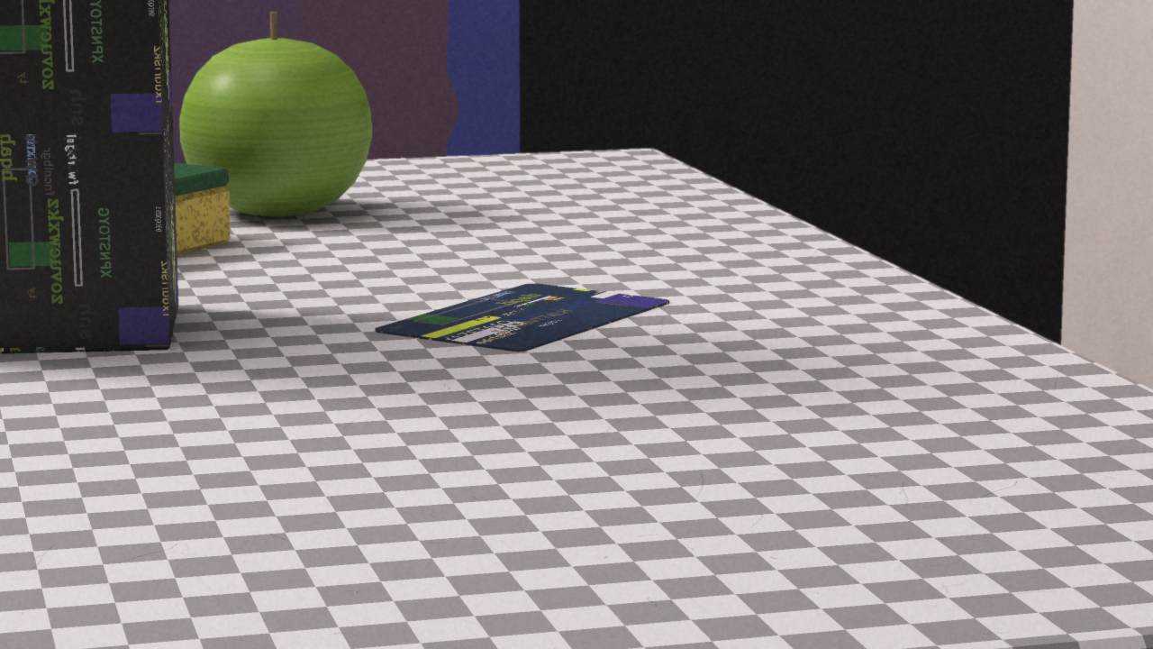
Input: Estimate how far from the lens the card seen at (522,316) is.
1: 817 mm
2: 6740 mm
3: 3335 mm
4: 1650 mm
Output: 1
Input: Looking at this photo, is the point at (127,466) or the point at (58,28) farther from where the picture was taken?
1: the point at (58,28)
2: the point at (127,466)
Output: 1
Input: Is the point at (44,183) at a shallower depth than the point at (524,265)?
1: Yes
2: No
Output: 1
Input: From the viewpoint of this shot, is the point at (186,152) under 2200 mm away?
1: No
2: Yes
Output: 2
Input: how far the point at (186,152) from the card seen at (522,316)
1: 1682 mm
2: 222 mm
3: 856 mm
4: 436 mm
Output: 2
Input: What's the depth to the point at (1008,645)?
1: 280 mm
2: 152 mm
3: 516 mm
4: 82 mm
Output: 3
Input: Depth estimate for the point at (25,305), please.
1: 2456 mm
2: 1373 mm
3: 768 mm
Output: 3
